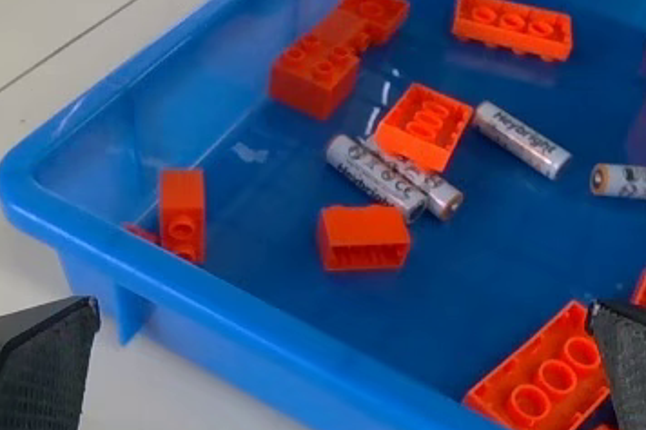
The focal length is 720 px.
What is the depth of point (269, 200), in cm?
27.9
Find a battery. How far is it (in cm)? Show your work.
Pixel: (494, 124)
Edges: (477, 111), (562, 168)
Apparent size = sqrt((562 - 477)^2 + (168 - 111)^2) = 102 px
True size ≈ 4.4 cm
Depth = focal length * true size / apparent size = 720 * 4.4 / 102 = 31.1 cm
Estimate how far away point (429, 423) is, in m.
0.165
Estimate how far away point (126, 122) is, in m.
0.233
